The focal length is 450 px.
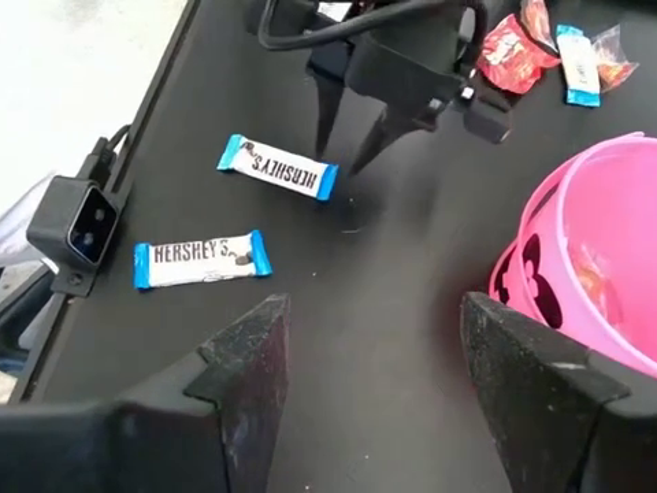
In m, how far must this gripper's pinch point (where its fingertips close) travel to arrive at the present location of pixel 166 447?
0.07

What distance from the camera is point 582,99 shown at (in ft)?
1.39

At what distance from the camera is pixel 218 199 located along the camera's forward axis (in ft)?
1.12

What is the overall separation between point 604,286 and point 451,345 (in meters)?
0.13

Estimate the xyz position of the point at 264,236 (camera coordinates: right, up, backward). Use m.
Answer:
(-0.048, 0.008, -0.335)

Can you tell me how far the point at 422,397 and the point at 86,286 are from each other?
9.43 inches

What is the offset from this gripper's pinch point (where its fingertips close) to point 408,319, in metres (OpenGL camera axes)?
(0.046, -0.036, -0.214)

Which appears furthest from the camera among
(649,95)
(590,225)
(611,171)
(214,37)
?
(649,95)

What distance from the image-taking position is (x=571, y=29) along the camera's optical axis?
1.488 ft

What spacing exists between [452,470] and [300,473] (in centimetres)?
9.9

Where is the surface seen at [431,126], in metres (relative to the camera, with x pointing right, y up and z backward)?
(0.067, 0.078, -0.288)

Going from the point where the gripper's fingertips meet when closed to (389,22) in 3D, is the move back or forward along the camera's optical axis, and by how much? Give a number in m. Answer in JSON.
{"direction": "forward", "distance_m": 0.110}

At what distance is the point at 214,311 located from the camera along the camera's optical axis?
1.012ft

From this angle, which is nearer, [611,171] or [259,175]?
[611,171]

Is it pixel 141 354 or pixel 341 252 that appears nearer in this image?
pixel 141 354

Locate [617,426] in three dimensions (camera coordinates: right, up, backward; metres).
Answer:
(0.037, -0.023, -0.056)

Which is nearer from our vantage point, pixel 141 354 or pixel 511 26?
pixel 141 354

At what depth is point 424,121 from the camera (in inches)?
11.23

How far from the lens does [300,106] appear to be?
15.17 inches

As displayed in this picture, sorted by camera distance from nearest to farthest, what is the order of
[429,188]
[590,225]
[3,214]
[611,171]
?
[611,171]
[590,225]
[429,188]
[3,214]

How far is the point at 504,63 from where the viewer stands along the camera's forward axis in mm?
415

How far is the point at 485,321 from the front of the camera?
0.299 feet

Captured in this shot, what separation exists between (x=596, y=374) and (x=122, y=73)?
1596 millimetres

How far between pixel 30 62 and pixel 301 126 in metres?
1.43

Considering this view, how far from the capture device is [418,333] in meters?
0.32

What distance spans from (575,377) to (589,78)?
46.0cm

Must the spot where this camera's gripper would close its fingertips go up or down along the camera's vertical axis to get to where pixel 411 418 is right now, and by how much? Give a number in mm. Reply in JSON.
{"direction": "down", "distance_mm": 97}
